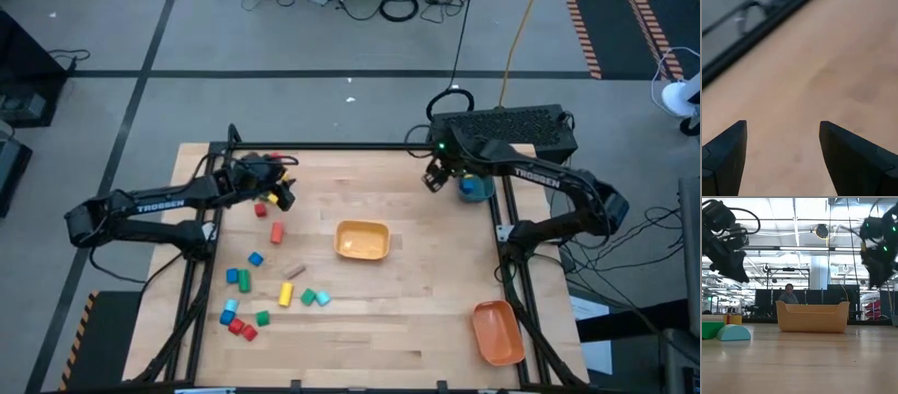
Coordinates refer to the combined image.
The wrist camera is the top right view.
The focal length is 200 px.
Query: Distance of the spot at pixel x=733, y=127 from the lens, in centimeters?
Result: 9.2 centimeters
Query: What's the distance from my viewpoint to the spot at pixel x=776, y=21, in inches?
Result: 13.5 inches
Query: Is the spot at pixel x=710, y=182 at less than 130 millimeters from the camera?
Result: yes
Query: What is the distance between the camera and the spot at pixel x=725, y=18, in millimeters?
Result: 1696 millimeters
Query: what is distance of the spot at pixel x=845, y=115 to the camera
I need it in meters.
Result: 0.270 meters
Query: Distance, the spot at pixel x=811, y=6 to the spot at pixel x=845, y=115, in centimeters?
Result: 23.2 centimeters
